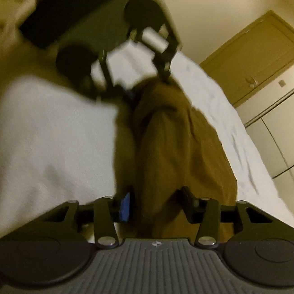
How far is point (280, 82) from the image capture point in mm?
1497

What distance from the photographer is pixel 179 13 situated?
1.426 meters

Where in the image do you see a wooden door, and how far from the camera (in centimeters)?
(258,59), 164.9 centimeters

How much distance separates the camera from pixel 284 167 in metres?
1.524

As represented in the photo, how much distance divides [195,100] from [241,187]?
0.277 m

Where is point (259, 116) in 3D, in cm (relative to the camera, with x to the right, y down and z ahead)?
(139.6, -39.9, 174.5)

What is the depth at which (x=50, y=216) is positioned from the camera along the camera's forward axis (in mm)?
67

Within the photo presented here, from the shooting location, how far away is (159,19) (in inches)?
5.17

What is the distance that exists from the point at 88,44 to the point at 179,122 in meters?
0.117

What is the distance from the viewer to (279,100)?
1.538 m

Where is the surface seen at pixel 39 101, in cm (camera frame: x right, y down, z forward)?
(-9.5, -4.1, 12.2)

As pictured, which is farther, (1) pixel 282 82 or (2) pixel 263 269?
(1) pixel 282 82

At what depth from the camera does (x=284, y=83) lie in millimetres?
1460

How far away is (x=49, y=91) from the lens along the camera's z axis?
13.4 centimetres

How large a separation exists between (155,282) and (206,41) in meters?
2.556

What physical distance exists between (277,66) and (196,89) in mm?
1959

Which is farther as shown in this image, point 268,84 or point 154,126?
point 268,84

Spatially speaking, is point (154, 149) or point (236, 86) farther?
point (236, 86)
